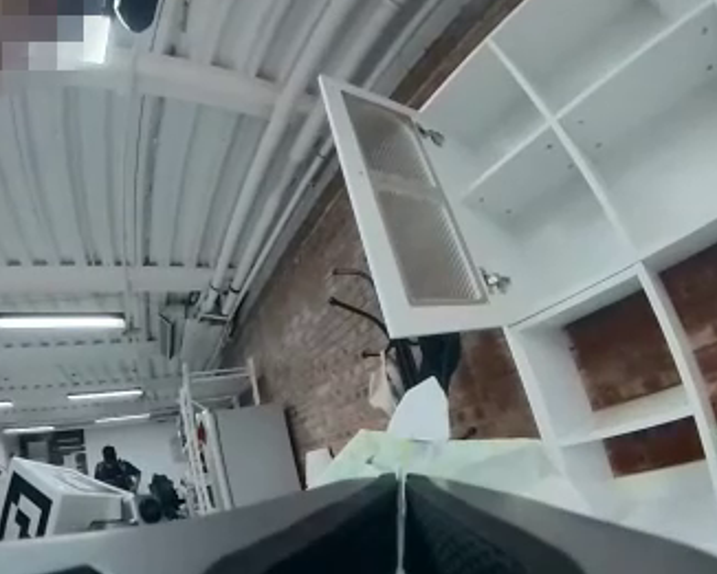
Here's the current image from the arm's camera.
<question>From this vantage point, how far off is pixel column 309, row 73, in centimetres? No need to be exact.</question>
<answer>That's 132 cm.</answer>
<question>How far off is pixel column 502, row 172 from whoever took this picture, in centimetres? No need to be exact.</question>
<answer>Pixel column 502, row 172 sits about 69 cm away.</answer>
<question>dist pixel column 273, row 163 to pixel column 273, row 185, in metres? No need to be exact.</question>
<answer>That's roughly 0.16 m.</answer>
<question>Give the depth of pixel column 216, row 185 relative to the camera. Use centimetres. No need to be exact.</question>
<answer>233 cm from the camera.</answer>
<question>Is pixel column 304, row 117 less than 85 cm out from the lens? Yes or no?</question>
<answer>No</answer>
